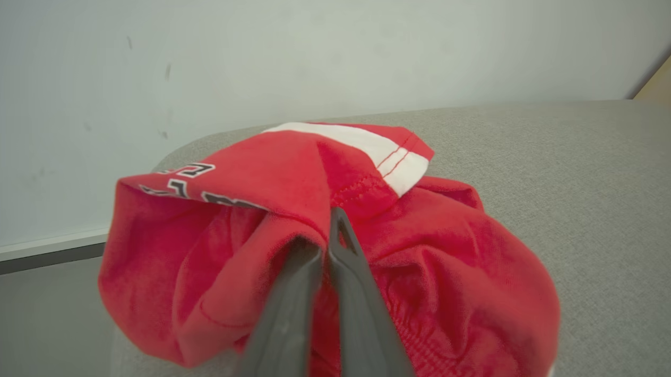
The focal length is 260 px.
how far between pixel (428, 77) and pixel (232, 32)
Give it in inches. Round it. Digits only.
12

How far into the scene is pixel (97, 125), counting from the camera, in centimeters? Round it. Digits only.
34

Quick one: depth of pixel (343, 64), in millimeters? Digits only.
382

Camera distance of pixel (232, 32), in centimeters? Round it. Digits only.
32

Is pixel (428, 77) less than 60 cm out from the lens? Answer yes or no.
Yes

